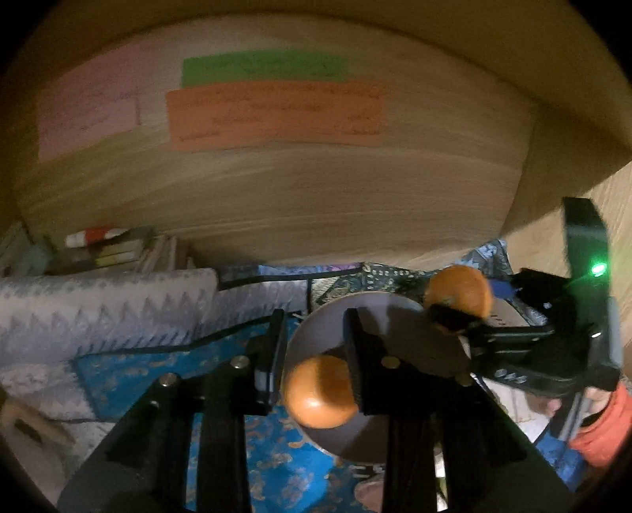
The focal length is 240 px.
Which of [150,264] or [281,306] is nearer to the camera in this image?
[150,264]

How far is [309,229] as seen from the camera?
0.894 feet

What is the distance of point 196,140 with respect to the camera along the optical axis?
0.597 ft

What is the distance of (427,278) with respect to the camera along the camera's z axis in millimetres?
323

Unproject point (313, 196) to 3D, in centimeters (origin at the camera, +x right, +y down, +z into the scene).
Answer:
(-0.3, -6.1, 25.0)

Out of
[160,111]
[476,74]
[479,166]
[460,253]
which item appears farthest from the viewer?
[460,253]

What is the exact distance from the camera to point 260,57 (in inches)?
5.98

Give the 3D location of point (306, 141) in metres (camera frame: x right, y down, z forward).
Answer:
(-0.009, -0.107, 0.212)

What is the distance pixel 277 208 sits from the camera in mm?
248

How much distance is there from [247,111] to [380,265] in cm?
25.1

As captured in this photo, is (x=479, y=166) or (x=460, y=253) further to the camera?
(x=460, y=253)

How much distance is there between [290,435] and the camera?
176 mm

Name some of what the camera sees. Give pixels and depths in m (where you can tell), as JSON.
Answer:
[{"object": "white plate", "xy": [316, 336], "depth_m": 0.259}, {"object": "wooden wall", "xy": [277, 190], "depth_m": 0.235}, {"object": "small orange", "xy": [320, 393]}]

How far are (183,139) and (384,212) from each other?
23.7 cm

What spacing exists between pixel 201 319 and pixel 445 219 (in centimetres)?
33.6

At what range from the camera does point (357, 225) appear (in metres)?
0.29

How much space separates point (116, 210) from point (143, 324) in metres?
0.14

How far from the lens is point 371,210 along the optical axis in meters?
0.28
